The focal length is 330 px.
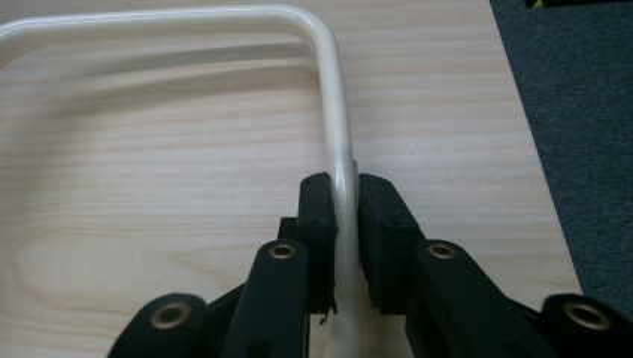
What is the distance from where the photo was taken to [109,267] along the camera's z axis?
0.128 m

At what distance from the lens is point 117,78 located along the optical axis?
0.178m

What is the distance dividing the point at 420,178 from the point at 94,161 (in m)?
0.148

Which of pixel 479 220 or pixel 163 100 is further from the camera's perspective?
pixel 163 100

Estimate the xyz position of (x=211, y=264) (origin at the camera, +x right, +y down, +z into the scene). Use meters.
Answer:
(-0.040, 0.033, 0.124)

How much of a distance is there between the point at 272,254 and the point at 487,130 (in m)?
0.112

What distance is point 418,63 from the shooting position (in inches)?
6.22

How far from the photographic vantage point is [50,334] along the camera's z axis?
0.118m

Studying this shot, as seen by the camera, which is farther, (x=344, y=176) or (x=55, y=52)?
(x=55, y=52)

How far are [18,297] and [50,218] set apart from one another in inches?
1.29

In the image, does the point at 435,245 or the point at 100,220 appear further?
the point at 100,220

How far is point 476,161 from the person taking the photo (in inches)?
5.15

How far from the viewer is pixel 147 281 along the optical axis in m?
0.124

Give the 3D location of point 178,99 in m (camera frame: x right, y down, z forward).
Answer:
(-0.070, -0.041, 0.165)

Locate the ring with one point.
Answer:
(329,90)

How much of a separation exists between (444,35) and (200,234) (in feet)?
0.496

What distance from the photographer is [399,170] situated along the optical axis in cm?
13.3

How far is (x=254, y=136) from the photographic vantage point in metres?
0.149
